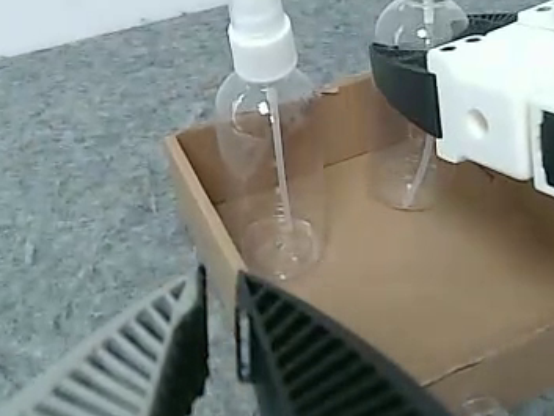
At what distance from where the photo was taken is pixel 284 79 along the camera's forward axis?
28.9 centimetres

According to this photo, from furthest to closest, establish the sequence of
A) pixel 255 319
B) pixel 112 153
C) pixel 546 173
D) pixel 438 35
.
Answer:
pixel 112 153
pixel 438 35
pixel 546 173
pixel 255 319

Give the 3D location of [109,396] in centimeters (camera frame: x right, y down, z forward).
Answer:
(-2.2, 2.5, 9.5)

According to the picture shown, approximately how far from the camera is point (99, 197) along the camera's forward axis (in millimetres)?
433

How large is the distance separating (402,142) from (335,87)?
1.91 inches

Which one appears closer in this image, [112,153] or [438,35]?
[438,35]

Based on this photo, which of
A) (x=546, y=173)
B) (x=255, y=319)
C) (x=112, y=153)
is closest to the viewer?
(x=255, y=319)

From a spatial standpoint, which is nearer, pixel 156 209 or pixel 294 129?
pixel 294 129

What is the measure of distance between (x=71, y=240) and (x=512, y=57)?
0.884 feet

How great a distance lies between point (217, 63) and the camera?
1.743 ft

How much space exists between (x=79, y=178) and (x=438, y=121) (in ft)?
0.859

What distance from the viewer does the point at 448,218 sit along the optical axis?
15.26 inches

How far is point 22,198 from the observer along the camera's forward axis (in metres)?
0.436

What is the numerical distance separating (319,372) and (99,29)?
1.785ft

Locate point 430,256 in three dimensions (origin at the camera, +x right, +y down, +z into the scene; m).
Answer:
(0.080, 0.025, 0.371)

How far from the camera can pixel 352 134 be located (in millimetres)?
414

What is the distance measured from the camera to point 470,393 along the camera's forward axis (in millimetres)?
274

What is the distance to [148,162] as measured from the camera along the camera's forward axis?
1.488ft

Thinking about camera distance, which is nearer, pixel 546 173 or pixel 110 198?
pixel 546 173

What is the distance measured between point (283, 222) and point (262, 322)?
225mm

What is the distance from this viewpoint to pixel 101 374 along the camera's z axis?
9.9 centimetres

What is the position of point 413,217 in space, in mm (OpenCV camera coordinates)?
(76, 5, 391)

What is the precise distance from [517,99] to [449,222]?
16.8 cm
